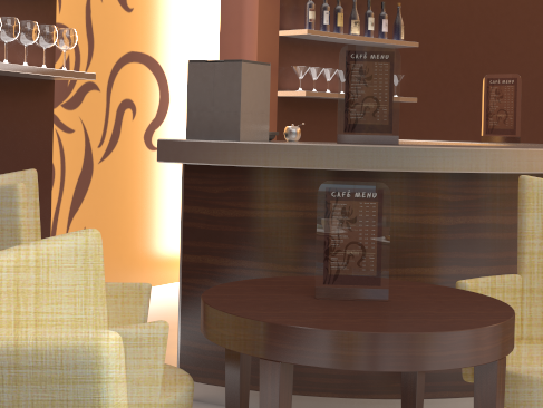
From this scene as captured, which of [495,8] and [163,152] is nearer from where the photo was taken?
[163,152]

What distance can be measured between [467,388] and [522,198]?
987mm

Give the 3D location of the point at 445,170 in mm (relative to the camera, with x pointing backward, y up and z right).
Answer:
(-3962, 137, 686)

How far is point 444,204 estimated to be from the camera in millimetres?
4027

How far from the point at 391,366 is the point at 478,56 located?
20.5ft

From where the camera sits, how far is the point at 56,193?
6180mm

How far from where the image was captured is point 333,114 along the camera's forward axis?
289 inches

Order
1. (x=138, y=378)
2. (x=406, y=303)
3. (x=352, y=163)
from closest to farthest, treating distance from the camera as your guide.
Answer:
(x=138, y=378)
(x=406, y=303)
(x=352, y=163)

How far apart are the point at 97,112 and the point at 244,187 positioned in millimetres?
2669

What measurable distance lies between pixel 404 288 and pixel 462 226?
1.04 metres

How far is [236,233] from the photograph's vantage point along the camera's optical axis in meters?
4.07

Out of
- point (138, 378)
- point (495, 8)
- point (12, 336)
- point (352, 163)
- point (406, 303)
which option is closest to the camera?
point (12, 336)

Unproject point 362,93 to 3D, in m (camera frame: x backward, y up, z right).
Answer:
(-4.15, 0.47, 0.38)

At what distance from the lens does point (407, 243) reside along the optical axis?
158 inches

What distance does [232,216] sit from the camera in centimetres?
407

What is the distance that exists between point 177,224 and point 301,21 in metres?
1.73

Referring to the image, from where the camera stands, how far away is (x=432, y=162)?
12.9ft

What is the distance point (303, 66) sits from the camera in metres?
6.79

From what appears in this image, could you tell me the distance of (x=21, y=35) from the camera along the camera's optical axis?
14.8 ft

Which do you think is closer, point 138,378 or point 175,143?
point 138,378

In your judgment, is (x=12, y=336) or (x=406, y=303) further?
(x=406, y=303)

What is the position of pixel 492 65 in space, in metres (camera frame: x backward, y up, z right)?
(-8.39, 1.17, 1.86)

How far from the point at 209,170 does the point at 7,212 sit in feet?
6.02
